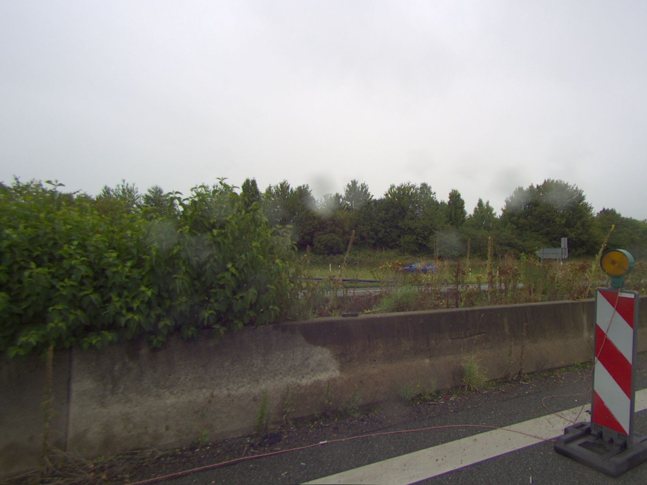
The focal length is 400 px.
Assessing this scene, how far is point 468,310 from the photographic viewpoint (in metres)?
4.52

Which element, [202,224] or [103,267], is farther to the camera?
[202,224]

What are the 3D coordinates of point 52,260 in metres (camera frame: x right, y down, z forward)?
(-1.96, 0.13, 2.94)

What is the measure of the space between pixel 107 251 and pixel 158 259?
1.65 ft

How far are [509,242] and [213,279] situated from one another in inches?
2296

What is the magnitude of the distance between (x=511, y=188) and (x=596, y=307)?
63.8 m

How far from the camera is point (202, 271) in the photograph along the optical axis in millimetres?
3077

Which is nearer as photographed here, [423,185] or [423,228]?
[423,228]

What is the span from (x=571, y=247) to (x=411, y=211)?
74.9 feet

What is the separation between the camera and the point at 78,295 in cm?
278

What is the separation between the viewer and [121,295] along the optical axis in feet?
9.48

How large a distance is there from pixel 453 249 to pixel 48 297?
5524 cm

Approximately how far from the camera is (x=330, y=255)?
5502 centimetres

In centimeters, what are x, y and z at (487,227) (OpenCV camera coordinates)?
(2365, -203, 5683)

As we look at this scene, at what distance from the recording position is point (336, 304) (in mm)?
5750

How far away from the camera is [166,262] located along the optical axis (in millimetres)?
3039

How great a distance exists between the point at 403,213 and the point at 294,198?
638 inches

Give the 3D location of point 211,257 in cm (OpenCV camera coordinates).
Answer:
(-86, 11, 309)

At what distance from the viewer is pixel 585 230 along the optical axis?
55.3 metres

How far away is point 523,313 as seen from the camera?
498 centimetres

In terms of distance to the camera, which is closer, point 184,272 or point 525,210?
point 184,272
